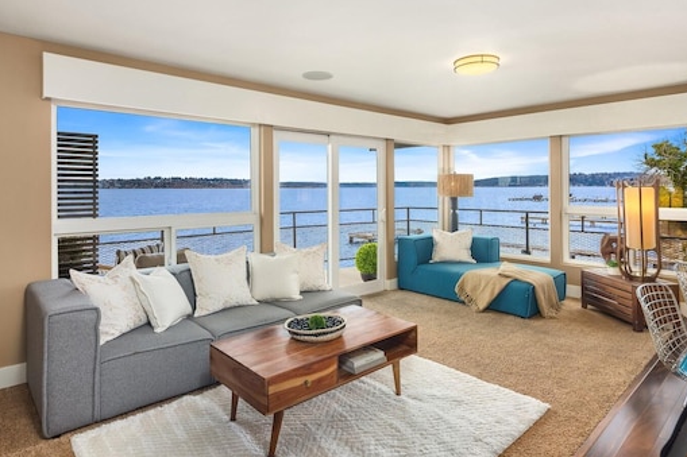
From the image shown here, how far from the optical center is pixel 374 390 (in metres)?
2.92

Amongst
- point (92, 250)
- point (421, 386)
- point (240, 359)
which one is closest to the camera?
point (240, 359)

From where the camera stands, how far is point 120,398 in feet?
8.54

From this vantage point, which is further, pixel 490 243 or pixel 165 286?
pixel 490 243

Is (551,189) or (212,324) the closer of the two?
(212,324)

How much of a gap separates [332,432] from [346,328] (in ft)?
2.12

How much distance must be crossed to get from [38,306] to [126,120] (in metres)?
1.81

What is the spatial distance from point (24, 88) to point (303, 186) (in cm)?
272

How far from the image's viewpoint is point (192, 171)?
417cm

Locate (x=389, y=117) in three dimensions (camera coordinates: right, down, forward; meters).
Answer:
(0.61, -1.47, 5.75)

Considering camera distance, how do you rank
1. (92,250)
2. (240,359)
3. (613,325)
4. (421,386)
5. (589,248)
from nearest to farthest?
1. (240,359)
2. (421,386)
3. (92,250)
4. (613,325)
5. (589,248)

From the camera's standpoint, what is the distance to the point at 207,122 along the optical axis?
424 centimetres

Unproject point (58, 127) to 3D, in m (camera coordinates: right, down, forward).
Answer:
(-2.25, -0.80, 3.39)

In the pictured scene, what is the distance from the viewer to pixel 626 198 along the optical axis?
4.34 meters

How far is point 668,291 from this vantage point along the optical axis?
261 cm

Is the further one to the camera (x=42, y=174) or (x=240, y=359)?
(x=42, y=174)

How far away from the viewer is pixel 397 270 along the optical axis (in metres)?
6.14

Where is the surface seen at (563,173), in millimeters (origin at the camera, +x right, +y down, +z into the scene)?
(2876, -723, 5668)

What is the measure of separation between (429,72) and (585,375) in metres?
2.89

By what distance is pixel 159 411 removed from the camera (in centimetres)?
265

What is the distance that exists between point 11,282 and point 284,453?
2.42 m

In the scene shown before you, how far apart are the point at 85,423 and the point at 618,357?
12.7ft

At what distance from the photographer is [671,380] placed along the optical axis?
2824 millimetres
